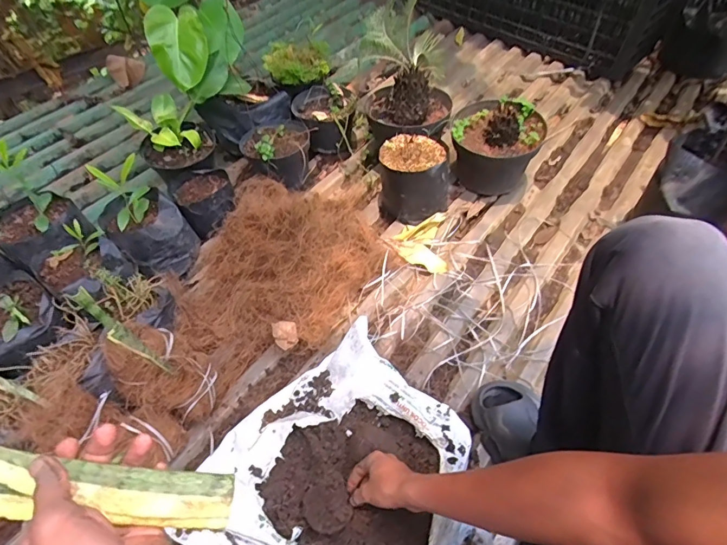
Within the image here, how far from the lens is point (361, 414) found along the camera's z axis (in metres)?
0.738

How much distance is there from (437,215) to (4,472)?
863mm

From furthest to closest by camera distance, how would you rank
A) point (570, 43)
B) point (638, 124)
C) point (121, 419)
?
point (570, 43), point (638, 124), point (121, 419)

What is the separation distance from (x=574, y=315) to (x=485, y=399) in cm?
33.5

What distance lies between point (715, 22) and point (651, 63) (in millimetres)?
182

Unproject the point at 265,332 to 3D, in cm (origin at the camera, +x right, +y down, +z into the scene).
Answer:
(-18.6, 11.4, 82.6)

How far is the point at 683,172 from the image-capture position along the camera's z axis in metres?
0.810

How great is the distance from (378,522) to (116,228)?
28.24 inches

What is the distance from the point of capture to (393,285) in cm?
89.3

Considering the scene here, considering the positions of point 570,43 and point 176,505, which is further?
point 570,43

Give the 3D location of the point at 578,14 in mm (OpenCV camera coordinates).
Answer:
(689, -827, 1395)

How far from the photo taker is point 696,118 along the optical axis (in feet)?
3.849

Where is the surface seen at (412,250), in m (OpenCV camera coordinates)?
(0.109, -0.049, 0.957)

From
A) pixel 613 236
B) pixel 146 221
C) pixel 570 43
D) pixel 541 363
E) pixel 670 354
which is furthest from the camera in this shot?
pixel 570 43

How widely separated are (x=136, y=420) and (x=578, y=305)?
64.5 centimetres

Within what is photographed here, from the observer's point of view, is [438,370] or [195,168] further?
[195,168]

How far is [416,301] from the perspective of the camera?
887 mm

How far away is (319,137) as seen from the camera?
1.176 metres

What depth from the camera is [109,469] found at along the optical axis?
0.284 meters

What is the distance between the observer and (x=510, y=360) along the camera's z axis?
79.4 cm

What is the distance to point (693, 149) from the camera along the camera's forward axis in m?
0.821

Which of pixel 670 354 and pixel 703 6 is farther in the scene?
pixel 703 6

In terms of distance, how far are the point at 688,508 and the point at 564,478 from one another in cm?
10.3
